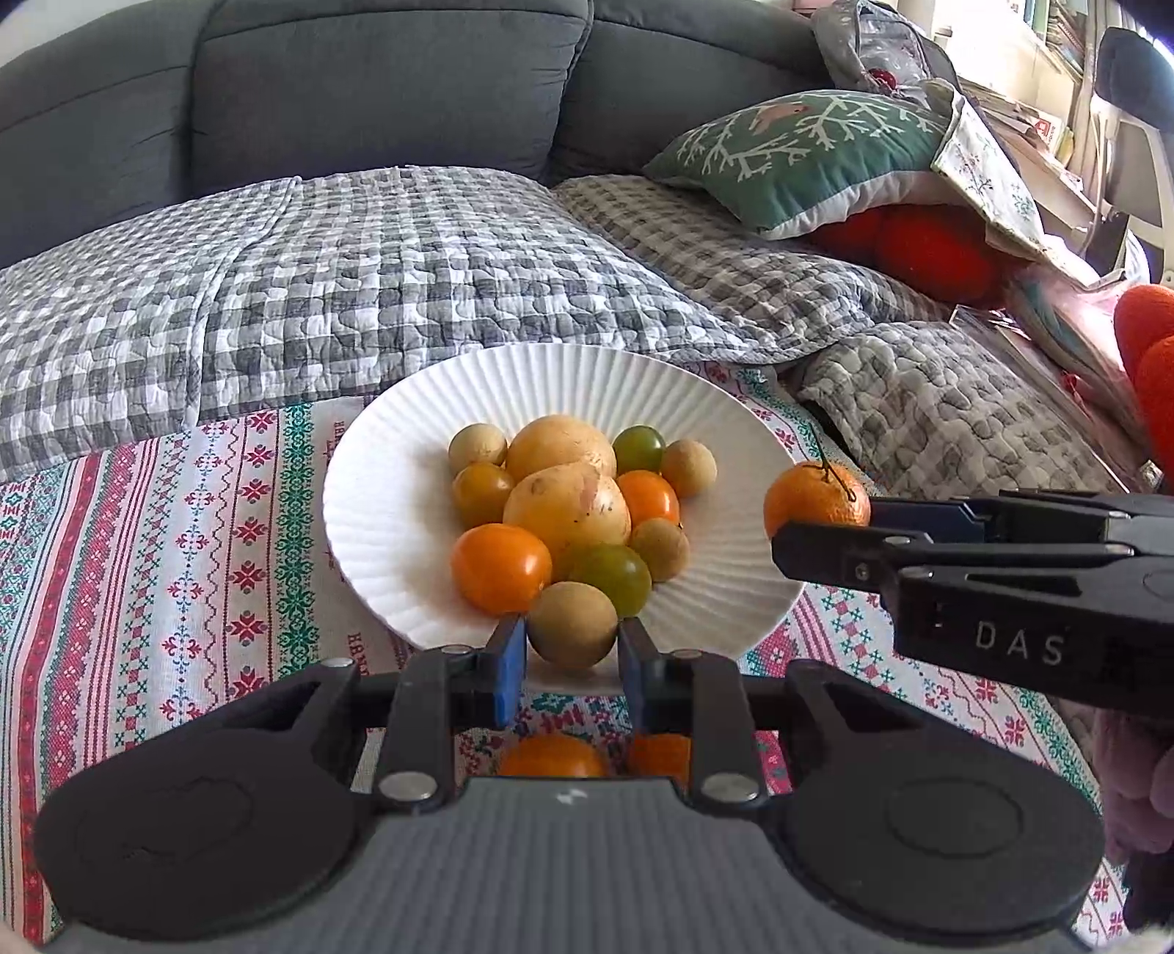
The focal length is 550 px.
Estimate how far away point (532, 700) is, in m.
0.194
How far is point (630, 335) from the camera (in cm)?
33.8
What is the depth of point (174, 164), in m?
0.530
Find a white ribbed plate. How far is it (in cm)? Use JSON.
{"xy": [382, 505], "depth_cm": 22.2}
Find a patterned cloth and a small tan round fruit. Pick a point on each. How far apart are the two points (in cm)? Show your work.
Patterned cloth: at (184, 528), depth ≈ 22.4 cm
Small tan round fruit: at (573, 624), depth ≈ 14.6 cm
Offset in the image plane ≈ 19.5 cm
Depth offset = 22.4 - 14.6 = 7.8 cm
Straight-line distance = √(offset in the image plane² + depth offset²) = √(19.5² + 7.8²) = 21.0 cm
